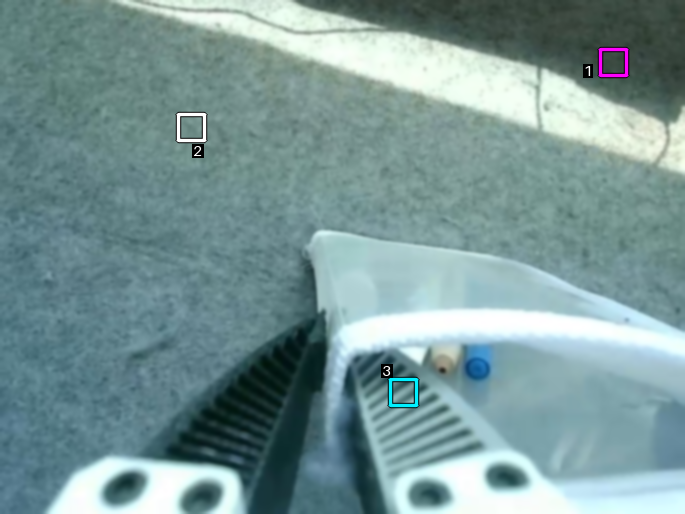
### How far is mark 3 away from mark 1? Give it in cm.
36.8 centimetres.

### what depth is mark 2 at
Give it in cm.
32.5 centimetres.

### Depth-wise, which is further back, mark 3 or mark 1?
Mark 1.

